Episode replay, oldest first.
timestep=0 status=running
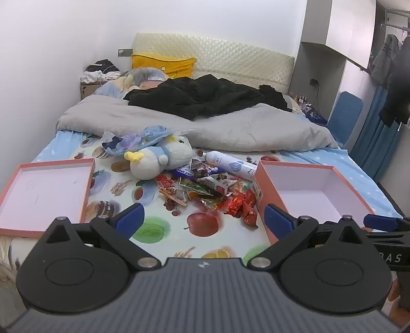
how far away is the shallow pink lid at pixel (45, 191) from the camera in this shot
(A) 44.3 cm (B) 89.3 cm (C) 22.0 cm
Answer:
A
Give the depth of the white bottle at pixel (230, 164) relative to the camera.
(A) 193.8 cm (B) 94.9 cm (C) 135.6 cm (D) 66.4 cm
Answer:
D
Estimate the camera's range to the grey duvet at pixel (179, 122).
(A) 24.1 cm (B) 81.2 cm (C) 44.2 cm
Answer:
B
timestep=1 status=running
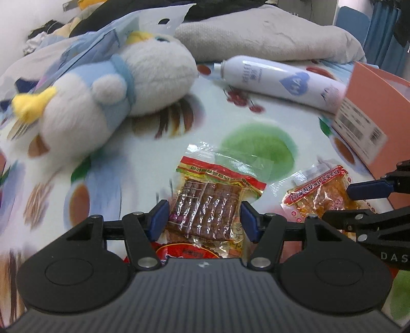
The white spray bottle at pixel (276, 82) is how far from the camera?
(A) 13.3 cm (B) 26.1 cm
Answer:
B
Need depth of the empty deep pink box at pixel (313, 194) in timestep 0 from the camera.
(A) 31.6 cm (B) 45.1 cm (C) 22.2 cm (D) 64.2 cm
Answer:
D
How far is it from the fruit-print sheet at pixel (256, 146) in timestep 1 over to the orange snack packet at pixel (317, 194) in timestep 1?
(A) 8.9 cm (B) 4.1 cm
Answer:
A
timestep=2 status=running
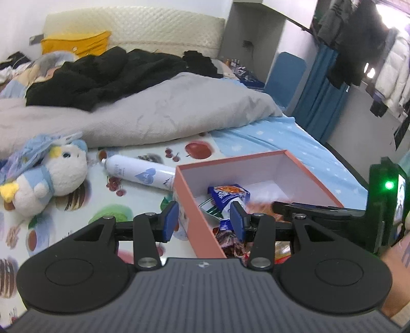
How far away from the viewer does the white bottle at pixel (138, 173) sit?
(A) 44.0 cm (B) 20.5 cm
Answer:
A
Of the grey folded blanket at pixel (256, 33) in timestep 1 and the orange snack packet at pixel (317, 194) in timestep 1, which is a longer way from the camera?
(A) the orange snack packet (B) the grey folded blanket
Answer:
B
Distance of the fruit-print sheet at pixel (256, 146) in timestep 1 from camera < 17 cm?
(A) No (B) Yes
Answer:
A
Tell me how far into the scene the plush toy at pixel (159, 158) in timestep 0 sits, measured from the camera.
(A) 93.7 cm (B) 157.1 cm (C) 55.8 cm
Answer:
C
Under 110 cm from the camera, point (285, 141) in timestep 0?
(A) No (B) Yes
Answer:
B
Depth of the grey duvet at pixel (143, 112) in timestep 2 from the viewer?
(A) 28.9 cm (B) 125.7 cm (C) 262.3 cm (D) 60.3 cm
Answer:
D
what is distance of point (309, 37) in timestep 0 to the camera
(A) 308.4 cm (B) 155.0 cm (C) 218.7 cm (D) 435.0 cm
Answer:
B
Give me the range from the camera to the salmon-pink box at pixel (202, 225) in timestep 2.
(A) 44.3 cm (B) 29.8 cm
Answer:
B
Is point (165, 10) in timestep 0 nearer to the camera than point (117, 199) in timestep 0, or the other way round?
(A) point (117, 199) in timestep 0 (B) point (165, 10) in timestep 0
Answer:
A
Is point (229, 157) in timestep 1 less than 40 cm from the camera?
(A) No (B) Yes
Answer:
B
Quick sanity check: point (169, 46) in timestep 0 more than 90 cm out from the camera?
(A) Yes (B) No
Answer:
A
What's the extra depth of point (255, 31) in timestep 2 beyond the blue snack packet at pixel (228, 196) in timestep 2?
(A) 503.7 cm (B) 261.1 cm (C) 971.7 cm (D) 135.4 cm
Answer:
D
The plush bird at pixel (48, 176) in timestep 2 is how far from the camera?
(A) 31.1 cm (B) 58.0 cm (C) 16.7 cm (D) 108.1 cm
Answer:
A
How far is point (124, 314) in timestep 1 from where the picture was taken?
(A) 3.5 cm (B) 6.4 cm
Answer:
A
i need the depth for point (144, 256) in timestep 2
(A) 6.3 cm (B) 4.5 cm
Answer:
A
